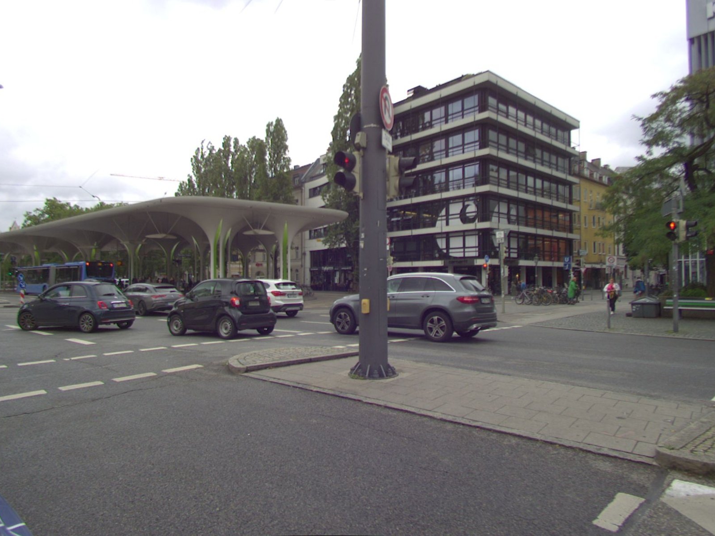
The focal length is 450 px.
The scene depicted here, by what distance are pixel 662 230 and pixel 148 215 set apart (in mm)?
31812

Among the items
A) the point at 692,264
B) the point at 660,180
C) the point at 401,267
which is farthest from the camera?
the point at 401,267

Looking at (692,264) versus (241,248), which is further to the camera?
(241,248)

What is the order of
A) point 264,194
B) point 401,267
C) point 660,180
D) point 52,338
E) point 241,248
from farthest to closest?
point 264,194
point 241,248
point 401,267
point 660,180
point 52,338

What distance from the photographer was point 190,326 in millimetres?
11512

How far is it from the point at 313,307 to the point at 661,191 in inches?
645

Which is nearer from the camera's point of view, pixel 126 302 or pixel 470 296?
pixel 470 296

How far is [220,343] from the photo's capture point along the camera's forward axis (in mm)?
10830

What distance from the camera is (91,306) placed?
12505 mm

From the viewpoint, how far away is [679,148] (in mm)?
17227

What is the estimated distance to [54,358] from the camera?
862 cm

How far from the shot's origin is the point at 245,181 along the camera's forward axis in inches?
2867

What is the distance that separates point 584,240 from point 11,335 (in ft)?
218

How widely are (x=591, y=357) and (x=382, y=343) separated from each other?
14.6 ft

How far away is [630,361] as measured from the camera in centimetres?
849

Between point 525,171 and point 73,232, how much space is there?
48580mm

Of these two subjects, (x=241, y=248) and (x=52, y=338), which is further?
(x=241, y=248)

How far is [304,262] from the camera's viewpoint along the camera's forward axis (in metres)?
68.8

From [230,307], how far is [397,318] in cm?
419

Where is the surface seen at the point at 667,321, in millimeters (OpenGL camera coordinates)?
(11332, -1902, -16991)

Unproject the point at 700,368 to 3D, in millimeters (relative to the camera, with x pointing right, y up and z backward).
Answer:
(5818, -1656, -7929)

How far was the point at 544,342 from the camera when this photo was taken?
36.8ft

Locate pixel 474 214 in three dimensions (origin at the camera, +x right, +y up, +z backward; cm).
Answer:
(1205, 540, -4686)
